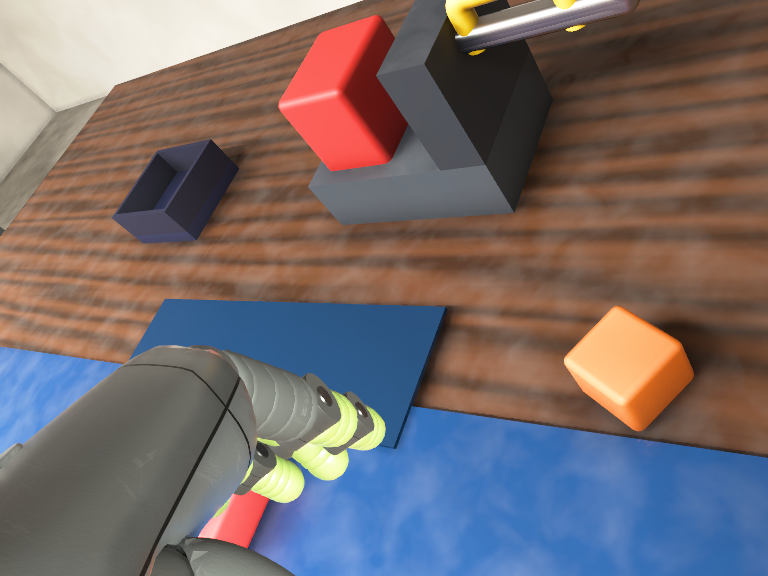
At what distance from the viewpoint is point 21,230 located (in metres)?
1.399

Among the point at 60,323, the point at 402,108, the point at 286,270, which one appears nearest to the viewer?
the point at 402,108

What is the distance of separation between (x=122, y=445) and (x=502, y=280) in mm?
538

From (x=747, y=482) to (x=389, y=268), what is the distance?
0.398 metres

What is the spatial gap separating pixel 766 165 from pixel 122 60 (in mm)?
4201

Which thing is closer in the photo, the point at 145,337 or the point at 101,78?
the point at 145,337

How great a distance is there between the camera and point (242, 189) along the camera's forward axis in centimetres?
98.6

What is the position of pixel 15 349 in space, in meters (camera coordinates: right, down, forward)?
(-0.589, 0.098, 1.059)

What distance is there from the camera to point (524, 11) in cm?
53.1

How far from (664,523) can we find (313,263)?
1.592 feet

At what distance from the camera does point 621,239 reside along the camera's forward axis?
1.874ft

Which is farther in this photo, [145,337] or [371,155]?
[145,337]

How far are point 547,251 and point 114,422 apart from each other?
54.1 cm

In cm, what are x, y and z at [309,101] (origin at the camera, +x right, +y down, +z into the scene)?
(-7.4, -18.6, 65.9)

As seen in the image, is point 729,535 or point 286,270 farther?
point 286,270

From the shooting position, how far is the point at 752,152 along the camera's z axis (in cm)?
55.2

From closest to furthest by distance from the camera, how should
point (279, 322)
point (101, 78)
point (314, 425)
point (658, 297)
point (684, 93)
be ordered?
point (314, 425), point (658, 297), point (684, 93), point (279, 322), point (101, 78)

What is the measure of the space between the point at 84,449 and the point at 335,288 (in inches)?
25.25

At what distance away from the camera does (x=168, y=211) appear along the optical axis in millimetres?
932

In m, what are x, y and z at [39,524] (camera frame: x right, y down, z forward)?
(-0.041, 0.028, 0.079)

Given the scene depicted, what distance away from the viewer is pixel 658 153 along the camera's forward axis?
0.605m

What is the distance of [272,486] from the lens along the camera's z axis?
0.704 ft

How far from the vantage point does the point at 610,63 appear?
2.334ft
